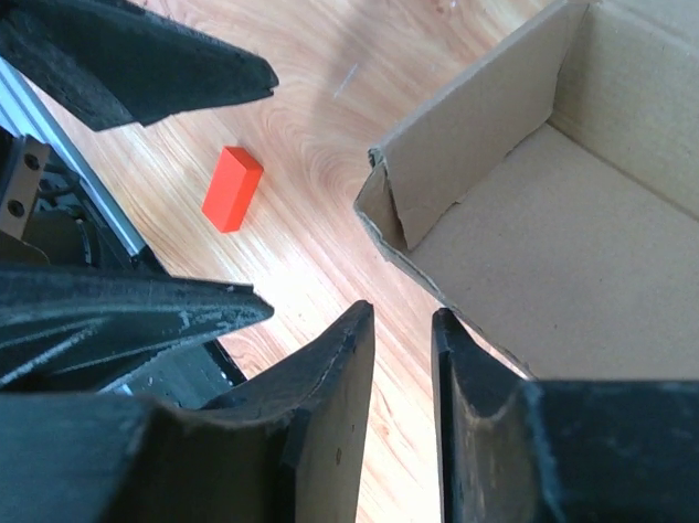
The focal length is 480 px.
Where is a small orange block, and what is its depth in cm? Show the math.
Position in the image: (237, 172)
Endpoints: (216, 226), (246, 151)
Size in pixels = √((246 − 216)² + (226 − 151)²) = 81 px
Real size ≈ 5.2 cm
Depth = focal length × real size ÷ size in pixels = 480 × 5.2 ÷ 81 = 30.8 cm
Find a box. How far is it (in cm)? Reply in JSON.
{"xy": [628, 194], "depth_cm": 18.0}
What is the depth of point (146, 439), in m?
0.038
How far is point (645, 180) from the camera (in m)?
0.178
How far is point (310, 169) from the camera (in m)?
0.271
